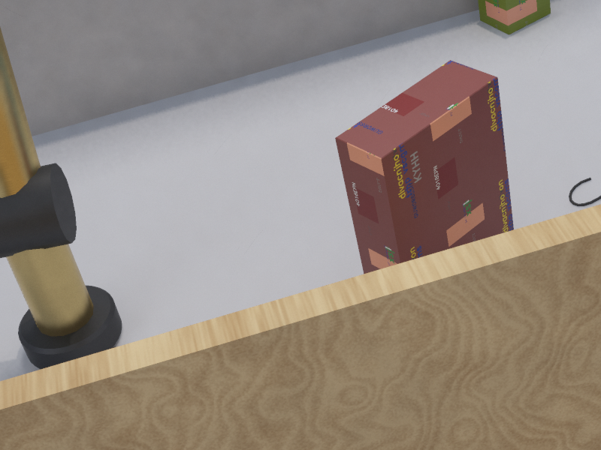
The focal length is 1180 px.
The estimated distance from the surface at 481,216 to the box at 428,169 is 12 cm.
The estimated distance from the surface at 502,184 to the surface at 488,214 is 3 cm.
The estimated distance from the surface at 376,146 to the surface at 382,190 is 4 cm.
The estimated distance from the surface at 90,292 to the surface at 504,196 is 46 cm.
